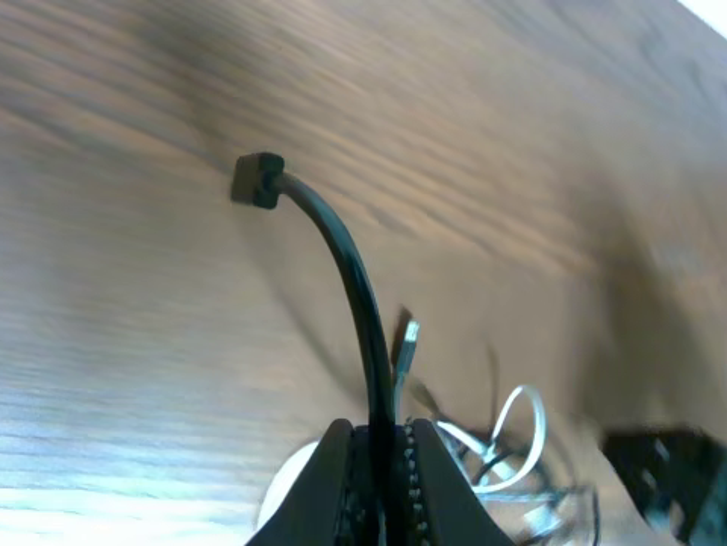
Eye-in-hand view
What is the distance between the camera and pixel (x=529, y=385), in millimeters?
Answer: The range from the camera to pixel (x=529, y=385) is 376 mm.
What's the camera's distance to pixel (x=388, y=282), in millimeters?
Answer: Along the camera's viewing axis, pixel (x=388, y=282) is 322 mm out.
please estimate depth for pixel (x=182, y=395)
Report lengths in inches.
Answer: Pixel (x=182, y=395) is at a depth of 10.1 in.
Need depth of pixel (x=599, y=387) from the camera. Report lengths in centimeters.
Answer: Pixel (x=599, y=387) sits 41.6 cm from the camera.
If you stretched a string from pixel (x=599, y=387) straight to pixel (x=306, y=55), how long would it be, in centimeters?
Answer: From pixel (x=599, y=387) to pixel (x=306, y=55) it is 35.2 cm.
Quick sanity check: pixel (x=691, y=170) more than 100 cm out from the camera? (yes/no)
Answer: No.
